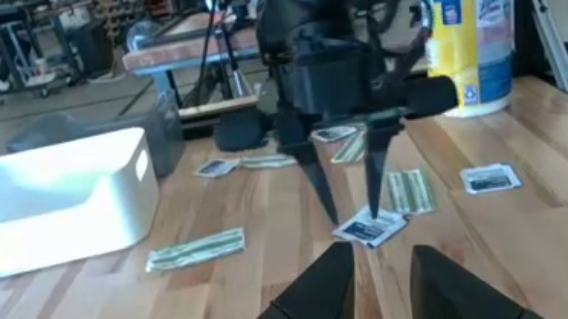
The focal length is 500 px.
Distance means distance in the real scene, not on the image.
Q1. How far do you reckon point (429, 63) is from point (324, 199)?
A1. 32.4 centimeters

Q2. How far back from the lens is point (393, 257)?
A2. 39.1 centimeters

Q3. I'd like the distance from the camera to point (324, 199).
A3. 39.3 centimeters

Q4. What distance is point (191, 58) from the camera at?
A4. 174.3 centimeters

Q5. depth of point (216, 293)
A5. 40.3 centimeters

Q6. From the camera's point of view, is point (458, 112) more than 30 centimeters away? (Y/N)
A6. Y

